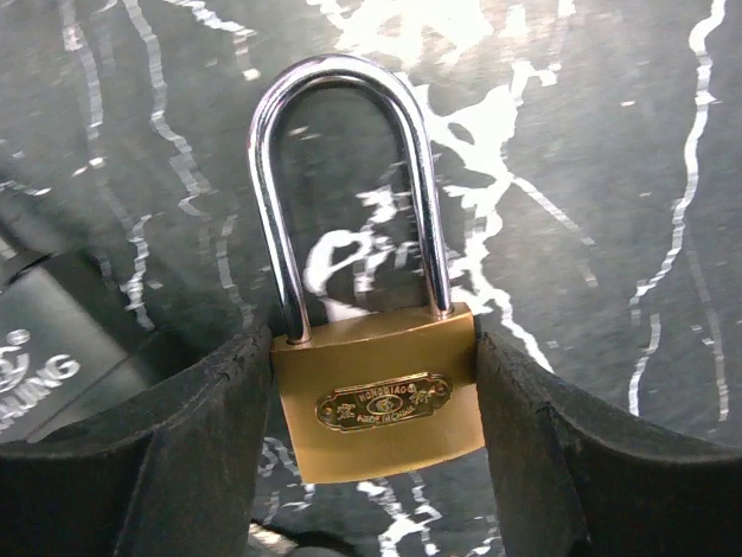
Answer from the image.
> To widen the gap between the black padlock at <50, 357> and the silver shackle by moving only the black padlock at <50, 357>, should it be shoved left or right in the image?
Left.
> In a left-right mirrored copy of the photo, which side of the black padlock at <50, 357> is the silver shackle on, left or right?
Left.
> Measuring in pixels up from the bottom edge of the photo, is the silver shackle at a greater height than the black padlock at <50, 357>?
Yes.
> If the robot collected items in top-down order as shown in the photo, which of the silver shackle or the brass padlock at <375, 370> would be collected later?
The brass padlock.
